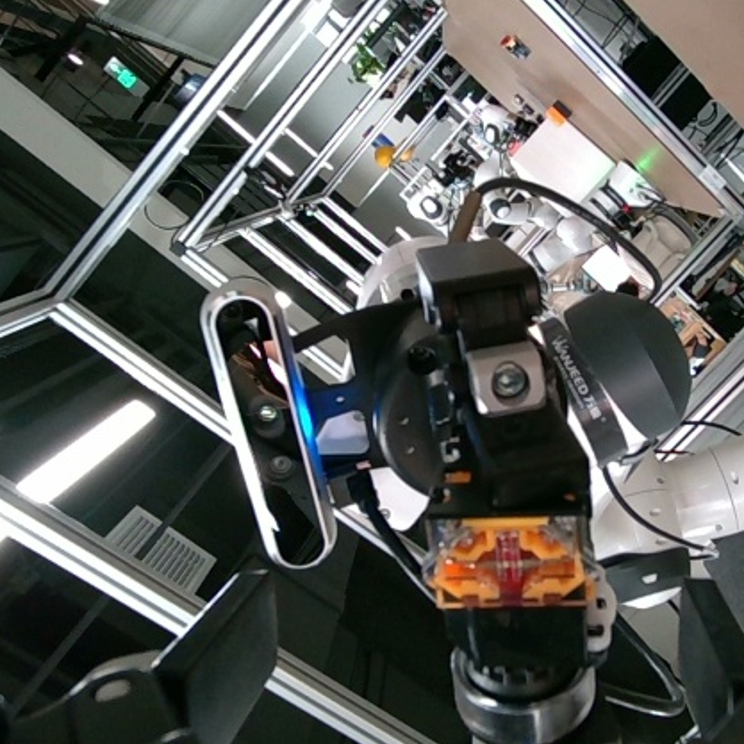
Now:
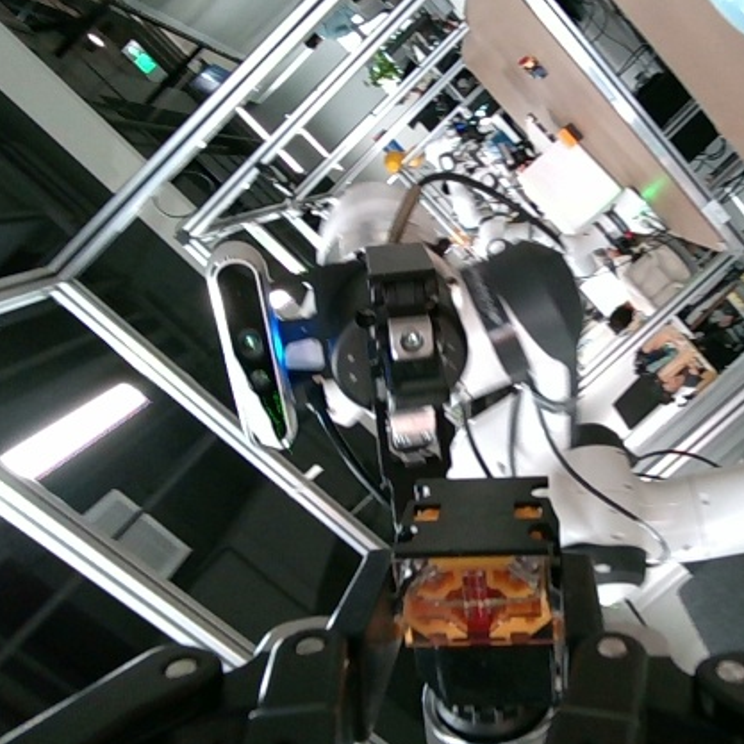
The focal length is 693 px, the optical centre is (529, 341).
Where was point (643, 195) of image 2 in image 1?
[637, 167]
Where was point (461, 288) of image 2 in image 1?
moved
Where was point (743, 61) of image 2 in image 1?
[729, 17]
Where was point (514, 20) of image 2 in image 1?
[492, 0]
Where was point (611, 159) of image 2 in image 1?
[602, 134]
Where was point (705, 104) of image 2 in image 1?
[695, 67]
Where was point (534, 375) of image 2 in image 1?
moved
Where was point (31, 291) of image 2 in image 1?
[29, 314]
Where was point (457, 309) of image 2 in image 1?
moved
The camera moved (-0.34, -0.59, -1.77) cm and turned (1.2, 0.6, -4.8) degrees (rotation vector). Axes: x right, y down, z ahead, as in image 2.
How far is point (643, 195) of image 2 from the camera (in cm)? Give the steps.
Match in image 1: (637, 167)
Lens distortion: small
With the camera's turn undone = (637, 167) rotated by (-1.2, -0.6, 4.8) degrees = (643, 192)
Shift in y = 192 - 195 = -3 px, too small to triangulate
Estimated depth: about 270.5 cm
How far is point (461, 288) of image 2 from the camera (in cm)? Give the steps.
Match in image 1: it moved, so can't triangulate
Estimated depth: about 38.7 cm
